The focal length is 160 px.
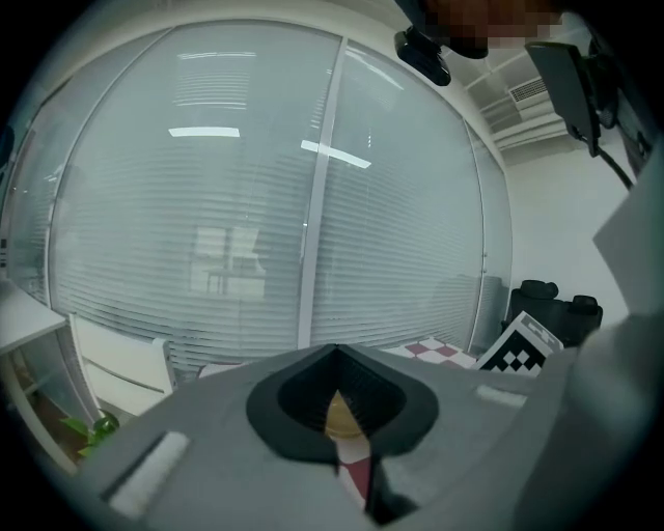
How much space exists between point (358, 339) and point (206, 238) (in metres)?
0.502

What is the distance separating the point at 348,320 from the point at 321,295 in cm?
11.8

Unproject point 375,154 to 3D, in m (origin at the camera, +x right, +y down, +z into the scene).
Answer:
(0.138, -0.379, 0.454)

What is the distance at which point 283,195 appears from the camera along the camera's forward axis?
0.363 meters

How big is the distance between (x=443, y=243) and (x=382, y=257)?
1.132 feet

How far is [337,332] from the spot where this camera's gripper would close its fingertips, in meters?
0.355

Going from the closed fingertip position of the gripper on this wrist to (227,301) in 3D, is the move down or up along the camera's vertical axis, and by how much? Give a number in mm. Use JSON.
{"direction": "down", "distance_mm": 31}

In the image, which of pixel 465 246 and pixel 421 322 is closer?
pixel 421 322

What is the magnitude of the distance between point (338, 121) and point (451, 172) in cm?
62.2

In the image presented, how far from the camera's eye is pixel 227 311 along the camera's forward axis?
327mm

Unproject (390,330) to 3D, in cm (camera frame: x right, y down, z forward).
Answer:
(19.7, 22.5, 50.7)

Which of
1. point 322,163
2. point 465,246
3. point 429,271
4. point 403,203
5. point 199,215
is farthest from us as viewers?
point 465,246

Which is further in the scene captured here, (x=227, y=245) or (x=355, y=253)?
(x=355, y=253)

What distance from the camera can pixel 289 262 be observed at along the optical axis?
37.8 centimetres

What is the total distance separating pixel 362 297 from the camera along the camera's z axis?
1.508 ft

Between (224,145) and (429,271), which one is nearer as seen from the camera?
(224,145)

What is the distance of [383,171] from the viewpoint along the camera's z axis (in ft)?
1.534

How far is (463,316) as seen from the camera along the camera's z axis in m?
0.700

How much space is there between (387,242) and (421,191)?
28.2 cm

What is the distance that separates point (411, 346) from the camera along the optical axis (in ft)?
1.597

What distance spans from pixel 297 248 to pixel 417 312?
1.641 ft

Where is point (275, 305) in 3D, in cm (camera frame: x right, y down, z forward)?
(-14.5, 9.8, 36.9)

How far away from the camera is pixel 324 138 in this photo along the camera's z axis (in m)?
0.380

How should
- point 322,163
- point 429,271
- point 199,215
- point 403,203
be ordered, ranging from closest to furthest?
1. point 199,215
2. point 322,163
3. point 403,203
4. point 429,271

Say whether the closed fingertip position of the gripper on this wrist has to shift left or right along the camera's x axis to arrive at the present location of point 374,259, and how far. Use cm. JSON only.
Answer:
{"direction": "right", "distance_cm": 11.4}

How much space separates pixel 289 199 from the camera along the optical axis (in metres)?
0.369

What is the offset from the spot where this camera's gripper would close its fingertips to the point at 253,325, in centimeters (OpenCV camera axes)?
(-20.7, 9.3, 24.1)
